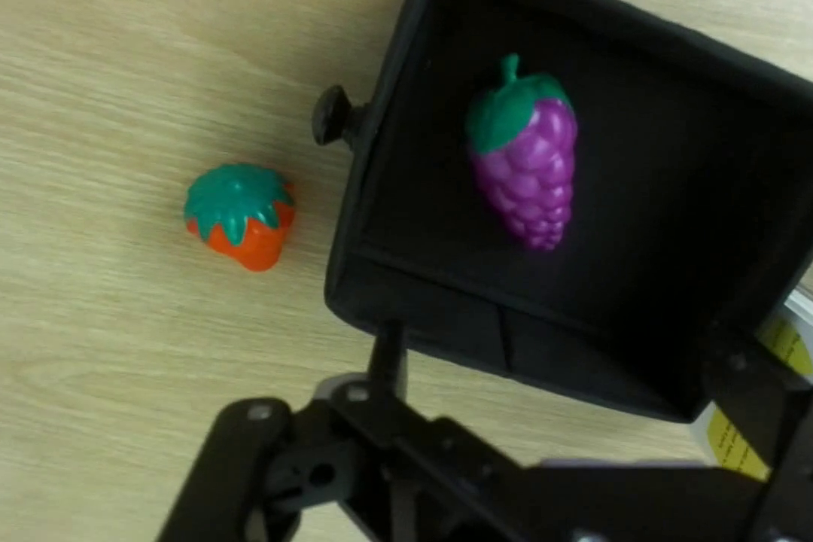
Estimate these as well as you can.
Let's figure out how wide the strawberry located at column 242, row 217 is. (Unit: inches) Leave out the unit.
1.7

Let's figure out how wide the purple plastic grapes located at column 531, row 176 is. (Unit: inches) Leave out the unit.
1.6

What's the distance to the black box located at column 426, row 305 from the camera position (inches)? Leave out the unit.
9.0

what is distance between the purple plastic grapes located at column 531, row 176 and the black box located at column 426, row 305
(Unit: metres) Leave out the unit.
0.069

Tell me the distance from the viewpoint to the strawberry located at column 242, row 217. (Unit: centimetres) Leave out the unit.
22.1

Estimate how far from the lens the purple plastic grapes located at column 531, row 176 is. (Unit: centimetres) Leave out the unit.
20.3

